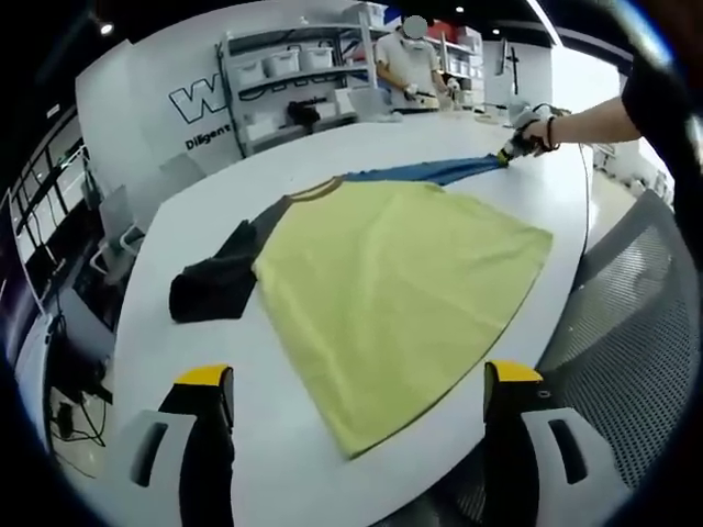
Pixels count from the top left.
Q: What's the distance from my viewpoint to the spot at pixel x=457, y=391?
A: 0.155 meters
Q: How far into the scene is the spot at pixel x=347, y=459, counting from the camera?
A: 0.128 meters
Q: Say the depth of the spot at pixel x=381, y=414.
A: 0.152 meters
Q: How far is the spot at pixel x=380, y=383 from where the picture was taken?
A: 0.172 meters
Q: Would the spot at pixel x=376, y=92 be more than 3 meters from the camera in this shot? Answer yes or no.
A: no
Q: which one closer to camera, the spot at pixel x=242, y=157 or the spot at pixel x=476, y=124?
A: the spot at pixel x=476, y=124
